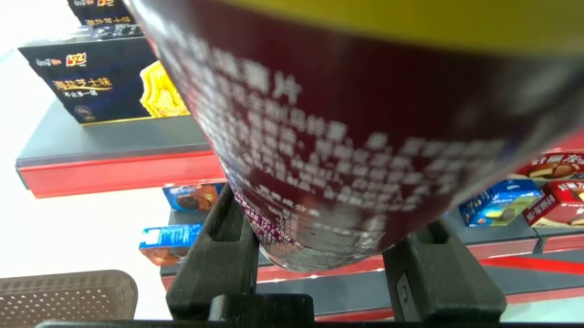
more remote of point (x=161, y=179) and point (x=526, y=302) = point (x=526, y=302)
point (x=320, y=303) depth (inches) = 38.1
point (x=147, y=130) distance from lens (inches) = 13.6
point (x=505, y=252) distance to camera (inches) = 27.6
